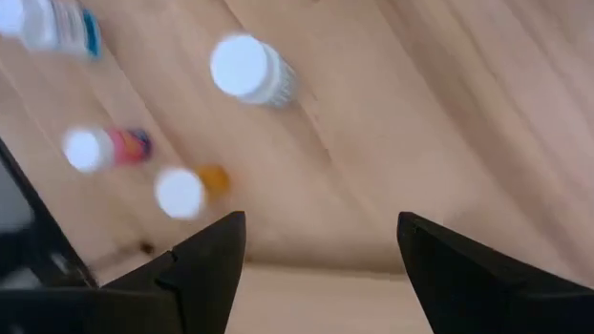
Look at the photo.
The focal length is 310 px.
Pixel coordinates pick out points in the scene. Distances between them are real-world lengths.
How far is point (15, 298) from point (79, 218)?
422 millimetres.

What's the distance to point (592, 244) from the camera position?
269 millimetres.

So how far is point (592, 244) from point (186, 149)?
395 millimetres.

